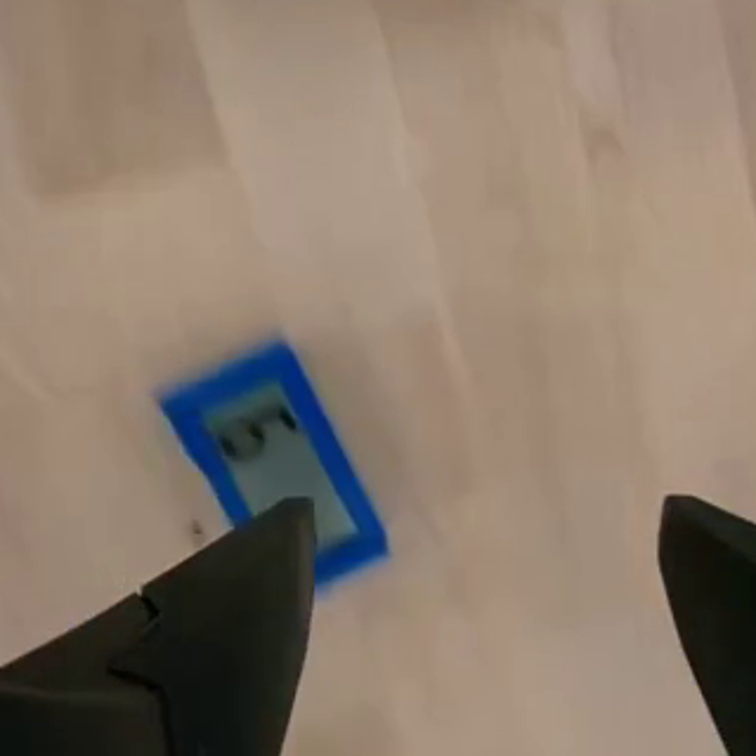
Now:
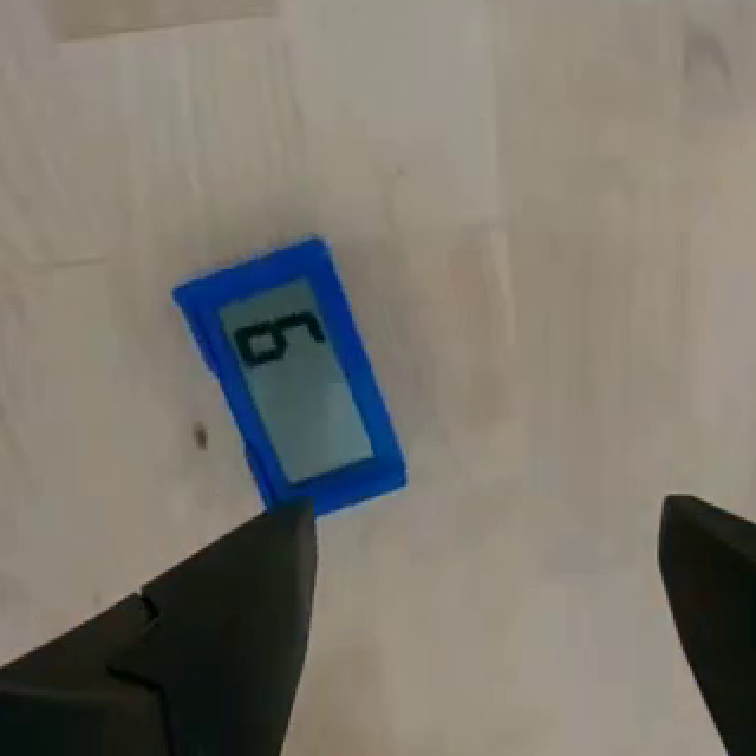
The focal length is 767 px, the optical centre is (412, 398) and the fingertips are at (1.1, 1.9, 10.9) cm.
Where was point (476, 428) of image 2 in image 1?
[449, 498]
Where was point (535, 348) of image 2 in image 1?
[492, 416]
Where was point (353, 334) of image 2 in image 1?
[323, 421]
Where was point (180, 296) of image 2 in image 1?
[167, 408]
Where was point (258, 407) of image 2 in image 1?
[245, 497]
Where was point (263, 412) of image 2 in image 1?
[249, 501]
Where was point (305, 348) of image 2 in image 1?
[282, 438]
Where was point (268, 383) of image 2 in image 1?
[251, 474]
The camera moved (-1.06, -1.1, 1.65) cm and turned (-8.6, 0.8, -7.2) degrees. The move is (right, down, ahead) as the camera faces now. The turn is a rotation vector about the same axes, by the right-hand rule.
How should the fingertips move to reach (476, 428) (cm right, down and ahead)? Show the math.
Match in image 1: (449, 498)
Lens distortion: small
With the camera's turn undone = (449, 498) rotated by (8.6, -0.8, 7.2) degrees = (432, 386)
Parallax in x = 432 - 476 = -44 px
Pixels from centre = 432 - 412 = 20 px
Depth = (focal length · move right - pixels from centre · move ahead) / parallax = (767 · (-1.06) - 20 · 1.65) / (-44) = (-813.02 - 33) / (-44) = -846.02 / (-44) = 19.2 cm
Right of the camera = (x - centre x) · depth / focal length = (476 - 412) · 19.2 / 767 = 1.6 cm
Down from the camera = (y - centre y) · depth / focal length = (428 - 398) · 19.2 / 767 = 0.8 cm
From the fingertips = (right, down, depth) - fingertips = (1.6, 0.8, 19.2) - (1.1, 1.9, 10.9) = (0.5, -1.1, 8.3) cm
If I closed now, would that point be between the fingertips? no
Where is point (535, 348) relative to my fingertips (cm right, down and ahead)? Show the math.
Match in image 1: (492, 416)
Lens distortion: small
With the camera's turn undone = (492, 416) rotated by (8.6, -0.8, 7.2) degrees = (486, 310)
Parallax in x = 486 - 535 = -49 px
Pixels from centre = 486 - 412 = 74 px
Depth = (focal length · move right - pixels from centre · move ahead) / parallax = (767 · (-1.06) - 74 · 1.65) / (-49) = (-813.02 - 122.1) / (-49) = -935.12 / (-49) = 19.1 cm
Right of the camera = (x - centre x) · depth / focal length = (535 - 412) · 19.1 / 767 = 3.1 cm
Down from the camera = (y - centre y) · depth / focal length = (348 - 398) · 19.1 / 767 = -1.2 cm
From the fingertips = (right, down, depth) - fingertips = (3.1, -1.2, 19.1) - (1.1, 1.9, 10.9) = (2.0, -3.1, 8.2) cm
If I closed now, would that point be between the fingertips? no
